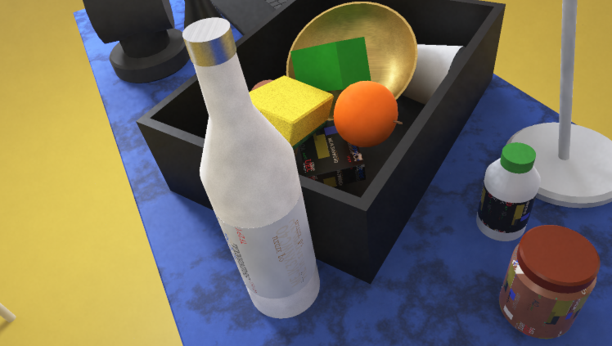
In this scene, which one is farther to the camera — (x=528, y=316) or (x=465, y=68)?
(x=465, y=68)

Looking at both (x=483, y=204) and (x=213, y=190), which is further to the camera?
(x=483, y=204)

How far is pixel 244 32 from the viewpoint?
0.882 meters

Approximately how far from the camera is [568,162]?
21.40 inches

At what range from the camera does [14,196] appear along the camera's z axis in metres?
2.073

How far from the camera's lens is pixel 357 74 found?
58.2cm

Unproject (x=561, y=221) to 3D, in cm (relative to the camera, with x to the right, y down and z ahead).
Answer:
(28.1, 5.3, 50.9)

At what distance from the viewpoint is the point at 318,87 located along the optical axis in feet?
1.945

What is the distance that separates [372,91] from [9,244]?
6.273ft

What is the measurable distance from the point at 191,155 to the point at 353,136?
0.182 metres

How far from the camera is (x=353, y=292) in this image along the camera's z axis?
48.2 cm

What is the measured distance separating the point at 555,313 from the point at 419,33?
461mm

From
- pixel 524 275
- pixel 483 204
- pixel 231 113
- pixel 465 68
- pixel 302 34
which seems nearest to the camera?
pixel 231 113

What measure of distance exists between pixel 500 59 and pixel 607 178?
78.74 inches

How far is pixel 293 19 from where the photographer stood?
0.716 meters

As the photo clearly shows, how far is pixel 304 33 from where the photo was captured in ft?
2.150

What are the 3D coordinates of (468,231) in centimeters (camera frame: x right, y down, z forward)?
(18.1, 6.5, 51.6)

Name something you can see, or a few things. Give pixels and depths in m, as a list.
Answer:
- box [331,158]: 0.536 m
- sponge [293,108]: 0.495 m
- jar [548,280]: 0.364 m
- bottle [508,193]: 0.450 m
